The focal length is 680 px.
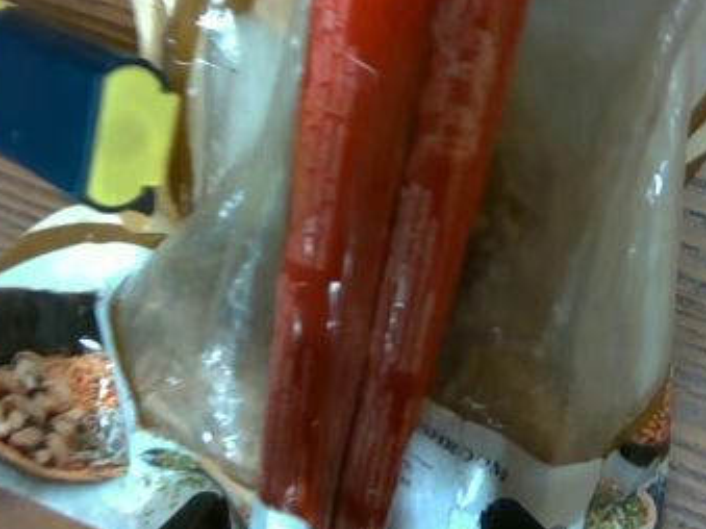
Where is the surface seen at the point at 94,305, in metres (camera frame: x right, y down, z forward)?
(-0.045, 0.007, 0.120)

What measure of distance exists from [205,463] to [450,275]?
0.05m

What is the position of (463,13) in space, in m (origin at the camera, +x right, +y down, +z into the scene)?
(0.013, -0.028, 0.077)

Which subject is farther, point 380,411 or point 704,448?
point 704,448

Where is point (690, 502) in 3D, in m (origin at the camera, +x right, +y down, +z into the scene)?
(0.062, 0.044, 0.121)

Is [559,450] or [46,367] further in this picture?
[46,367]

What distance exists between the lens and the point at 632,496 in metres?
0.10

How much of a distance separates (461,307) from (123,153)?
0.06 m

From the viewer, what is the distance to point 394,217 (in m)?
0.09

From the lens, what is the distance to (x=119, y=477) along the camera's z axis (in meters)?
0.12

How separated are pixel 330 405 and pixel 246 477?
0.96 inches

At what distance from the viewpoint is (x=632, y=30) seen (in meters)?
0.09

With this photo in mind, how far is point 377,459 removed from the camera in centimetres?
9.1

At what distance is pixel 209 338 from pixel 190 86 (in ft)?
0.13

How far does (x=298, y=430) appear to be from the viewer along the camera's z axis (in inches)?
3.64

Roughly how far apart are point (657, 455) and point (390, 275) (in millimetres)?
49

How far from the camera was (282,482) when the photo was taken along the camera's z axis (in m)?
0.10

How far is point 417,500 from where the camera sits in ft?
0.33

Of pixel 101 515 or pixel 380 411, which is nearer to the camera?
pixel 380 411

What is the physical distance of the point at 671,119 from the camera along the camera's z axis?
0.09m

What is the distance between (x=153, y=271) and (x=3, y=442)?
4.3 centimetres
